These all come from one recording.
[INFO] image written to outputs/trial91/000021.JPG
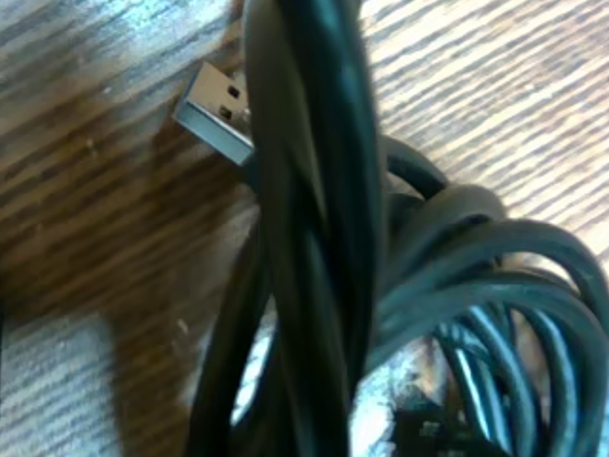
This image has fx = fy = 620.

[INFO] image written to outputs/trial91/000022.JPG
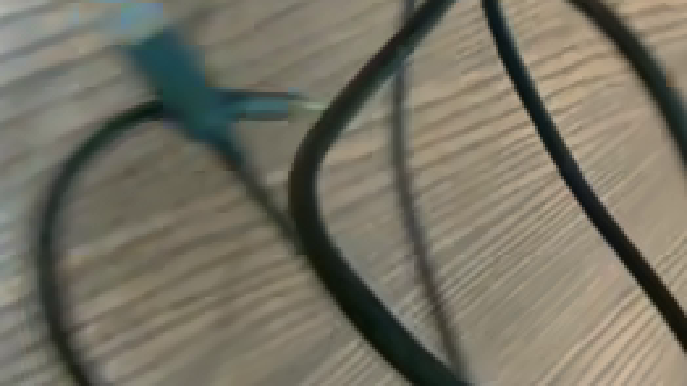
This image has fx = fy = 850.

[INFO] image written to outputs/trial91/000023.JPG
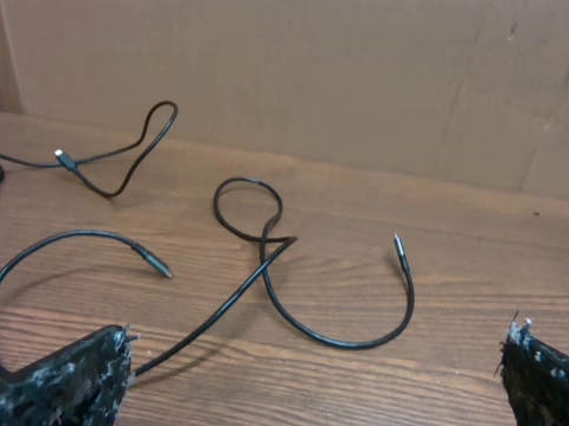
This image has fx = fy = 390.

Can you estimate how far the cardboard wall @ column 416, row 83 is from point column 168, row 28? 361 millimeters
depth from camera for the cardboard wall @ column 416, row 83 542 millimeters
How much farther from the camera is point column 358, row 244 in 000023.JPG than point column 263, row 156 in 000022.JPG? 93 millimeters
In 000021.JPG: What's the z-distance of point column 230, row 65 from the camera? 105 millimeters
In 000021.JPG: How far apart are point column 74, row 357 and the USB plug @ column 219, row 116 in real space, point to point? 50 millimeters
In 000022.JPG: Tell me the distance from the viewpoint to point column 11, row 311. 271 millimeters
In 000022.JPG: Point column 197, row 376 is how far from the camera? 308 millimeters
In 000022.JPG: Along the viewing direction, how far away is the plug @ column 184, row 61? 313 millimeters
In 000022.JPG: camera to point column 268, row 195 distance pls 332 millimeters
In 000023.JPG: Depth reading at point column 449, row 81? 533 millimeters
